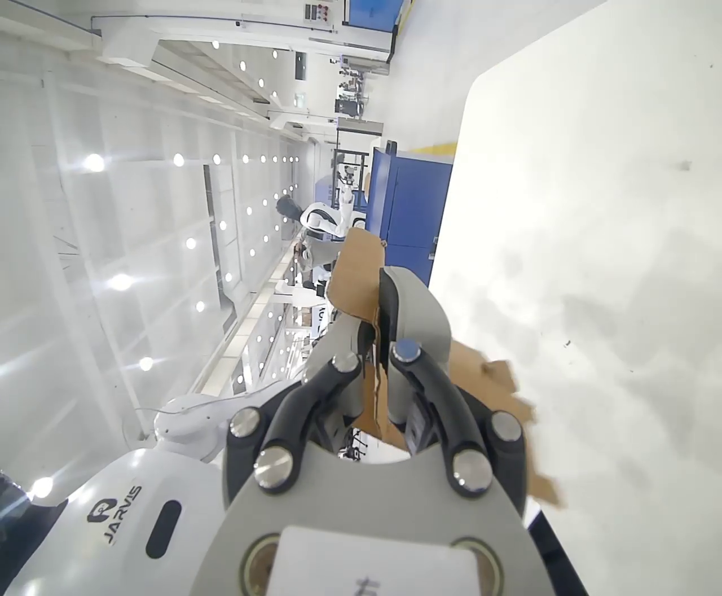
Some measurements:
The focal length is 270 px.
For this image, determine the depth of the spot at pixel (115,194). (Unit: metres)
About 3.207 metres.
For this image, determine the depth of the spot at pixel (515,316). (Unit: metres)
About 0.409 metres.
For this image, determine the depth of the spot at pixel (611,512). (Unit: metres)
About 0.234 metres.
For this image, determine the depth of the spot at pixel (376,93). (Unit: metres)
About 5.751 metres.
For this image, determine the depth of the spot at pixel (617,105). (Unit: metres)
About 0.268 metres.
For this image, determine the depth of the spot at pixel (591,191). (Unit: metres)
About 0.298 metres.
